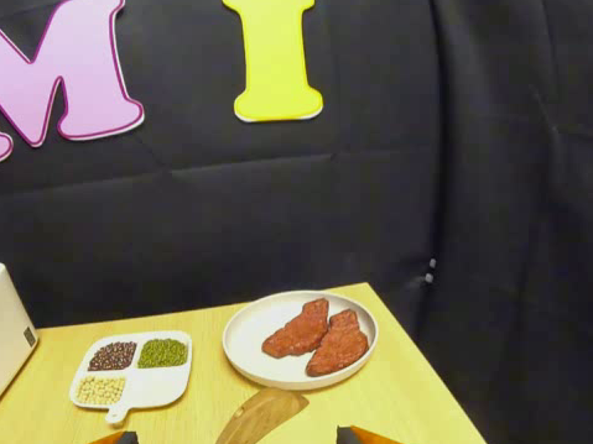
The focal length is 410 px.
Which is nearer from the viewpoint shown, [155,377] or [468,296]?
[155,377]

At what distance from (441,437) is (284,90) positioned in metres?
0.638

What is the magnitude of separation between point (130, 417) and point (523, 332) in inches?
28.05

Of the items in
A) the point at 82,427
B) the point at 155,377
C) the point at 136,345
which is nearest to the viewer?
the point at 82,427

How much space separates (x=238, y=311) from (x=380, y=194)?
0.403 meters

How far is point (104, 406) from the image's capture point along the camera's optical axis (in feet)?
1.227

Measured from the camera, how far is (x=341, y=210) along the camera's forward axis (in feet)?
2.578

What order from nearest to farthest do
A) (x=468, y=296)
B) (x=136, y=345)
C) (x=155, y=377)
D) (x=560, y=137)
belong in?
(x=155, y=377) < (x=136, y=345) < (x=560, y=137) < (x=468, y=296)

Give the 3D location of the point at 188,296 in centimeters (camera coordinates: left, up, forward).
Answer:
(20.6, -16.1, 73.1)

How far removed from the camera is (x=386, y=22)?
0.701 metres

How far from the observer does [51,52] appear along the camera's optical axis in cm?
52.3

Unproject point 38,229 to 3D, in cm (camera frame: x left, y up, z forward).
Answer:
(45.6, -0.5, 60.3)

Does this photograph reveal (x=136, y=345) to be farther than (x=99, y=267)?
No

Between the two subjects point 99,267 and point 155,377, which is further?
point 99,267

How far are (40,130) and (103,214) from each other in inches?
8.19

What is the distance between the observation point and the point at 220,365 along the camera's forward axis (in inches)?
18.32

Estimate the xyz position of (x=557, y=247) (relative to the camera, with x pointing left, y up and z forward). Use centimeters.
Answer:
(-47.2, -3.6, 59.8)

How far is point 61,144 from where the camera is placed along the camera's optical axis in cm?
57.8

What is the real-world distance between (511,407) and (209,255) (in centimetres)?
74.4

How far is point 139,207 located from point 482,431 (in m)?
0.938

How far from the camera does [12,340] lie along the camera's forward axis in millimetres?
443

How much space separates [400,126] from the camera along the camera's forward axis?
0.775 m

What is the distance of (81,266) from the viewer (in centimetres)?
64.7
